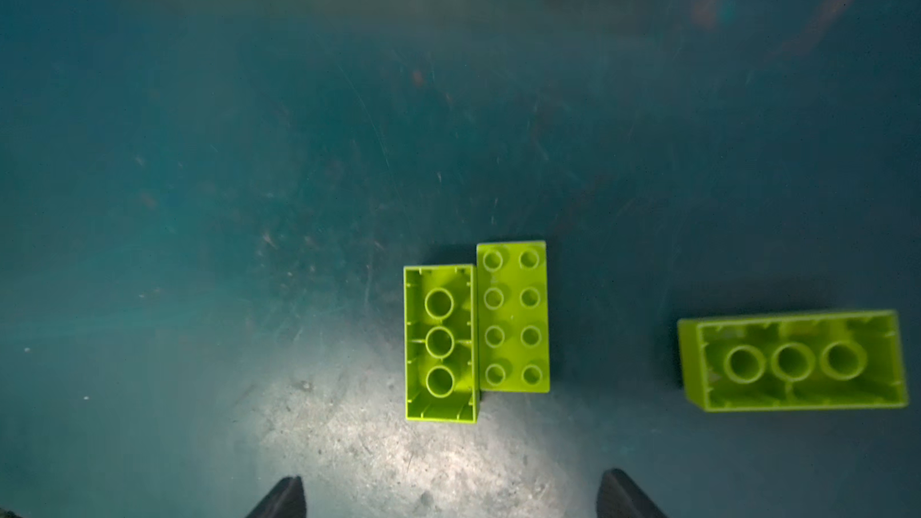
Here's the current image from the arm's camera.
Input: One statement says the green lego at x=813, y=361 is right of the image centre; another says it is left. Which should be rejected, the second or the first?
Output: the second
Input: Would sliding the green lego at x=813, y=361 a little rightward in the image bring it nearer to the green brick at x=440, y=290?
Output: no
